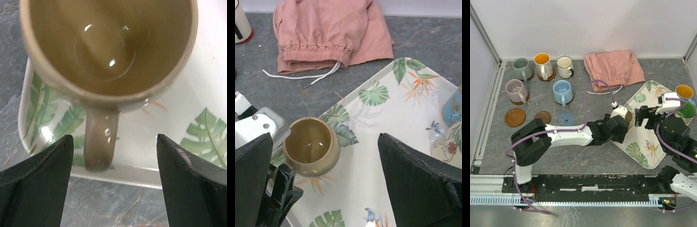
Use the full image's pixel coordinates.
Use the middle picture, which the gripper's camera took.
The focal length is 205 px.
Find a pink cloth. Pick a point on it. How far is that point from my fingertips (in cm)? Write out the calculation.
Where the fingertips would meet: at (324, 137), depth ~ 15.0 cm
Pink cloth: at (330, 33), depth ~ 49.3 cm
Forward = object depth - fingertip depth = 49.3 - 15.0 = 34.3 cm
Right of the fingertips ~ 1.1 cm
Down from the fingertips ~ -21.2 cm
Straight-line distance = sqrt(forward**2 + right**2 + down**2) = sqrt(34.3**2 + 1.1**2 + (-21.2)**2) = 40.3 cm
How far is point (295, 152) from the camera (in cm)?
38.4
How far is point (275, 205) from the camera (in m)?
0.249
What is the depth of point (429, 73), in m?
0.486
